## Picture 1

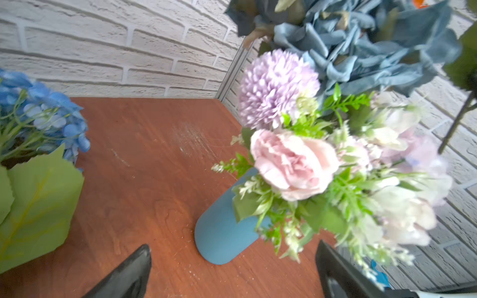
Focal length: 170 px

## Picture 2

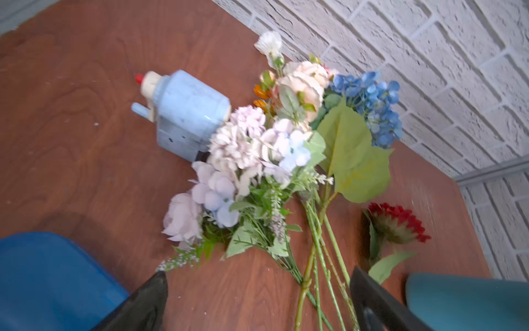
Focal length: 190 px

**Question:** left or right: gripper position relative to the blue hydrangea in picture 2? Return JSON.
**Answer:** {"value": "left"}

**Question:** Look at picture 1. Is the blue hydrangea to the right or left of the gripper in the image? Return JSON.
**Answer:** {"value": "left"}

